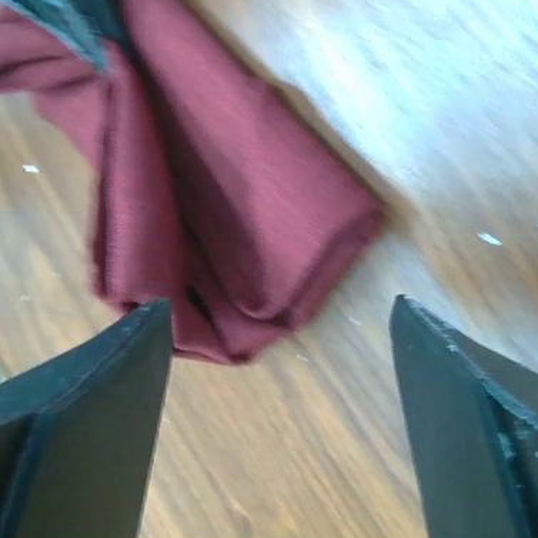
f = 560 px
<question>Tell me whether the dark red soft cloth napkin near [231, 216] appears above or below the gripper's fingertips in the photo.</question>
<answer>above</answer>
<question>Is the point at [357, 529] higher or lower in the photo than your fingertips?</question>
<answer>lower</answer>
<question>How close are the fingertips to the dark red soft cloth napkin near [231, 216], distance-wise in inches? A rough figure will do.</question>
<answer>3</answer>
